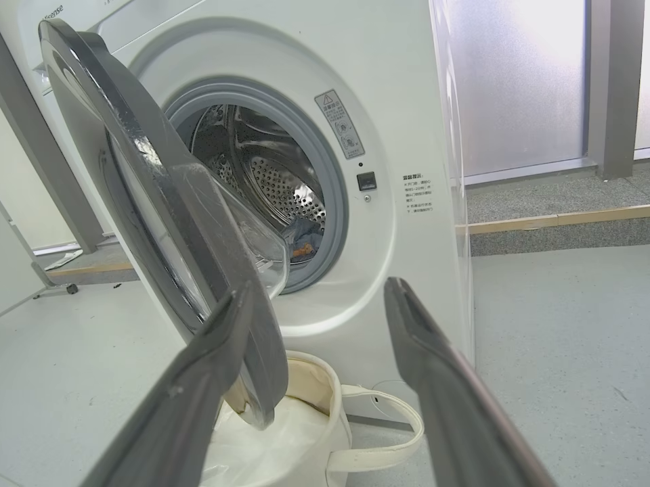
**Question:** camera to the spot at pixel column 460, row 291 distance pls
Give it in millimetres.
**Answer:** 444 mm

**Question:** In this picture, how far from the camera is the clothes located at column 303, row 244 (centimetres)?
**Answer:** 64.1 cm

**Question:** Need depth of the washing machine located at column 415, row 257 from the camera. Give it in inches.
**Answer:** 17.4 in

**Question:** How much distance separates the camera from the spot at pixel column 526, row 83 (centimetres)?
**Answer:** 110.5 cm

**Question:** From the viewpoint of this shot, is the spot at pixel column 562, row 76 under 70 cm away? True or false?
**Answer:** false

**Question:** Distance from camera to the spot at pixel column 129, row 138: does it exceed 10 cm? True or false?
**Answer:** true

